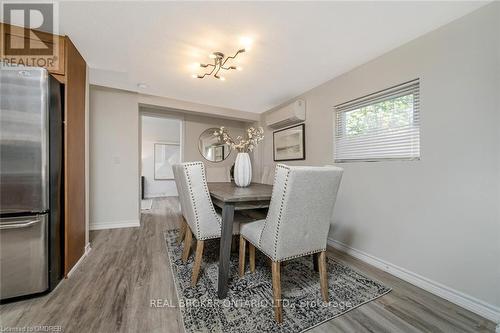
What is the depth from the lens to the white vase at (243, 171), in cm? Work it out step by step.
Edges: (243, 152), (243, 187)
True span across the line of sight ≈ 39.5 cm
Span in the image = 187 − 152 = 35 px
Focal length ≈ 190 px
Depth = focal length × true span ÷ span in the image = 190 × 39.5 ÷ 35 = 214.4 cm
